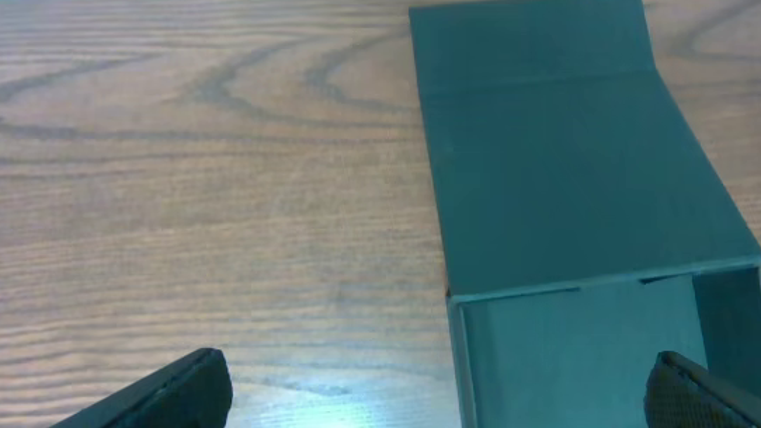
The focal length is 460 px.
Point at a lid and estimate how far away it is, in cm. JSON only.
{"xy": [586, 198], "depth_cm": 30.8}
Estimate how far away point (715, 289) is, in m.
0.331
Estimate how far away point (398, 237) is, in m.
0.361
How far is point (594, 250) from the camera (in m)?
0.285
